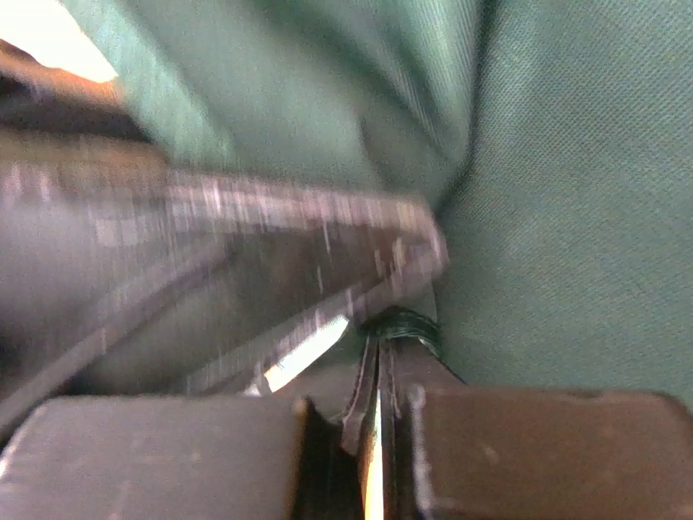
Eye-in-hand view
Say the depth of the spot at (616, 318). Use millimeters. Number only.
80
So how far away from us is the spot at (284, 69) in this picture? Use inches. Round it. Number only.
4
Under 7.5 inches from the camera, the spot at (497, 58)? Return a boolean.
true
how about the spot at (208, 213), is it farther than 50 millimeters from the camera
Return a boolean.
true
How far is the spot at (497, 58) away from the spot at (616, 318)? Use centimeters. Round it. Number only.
5
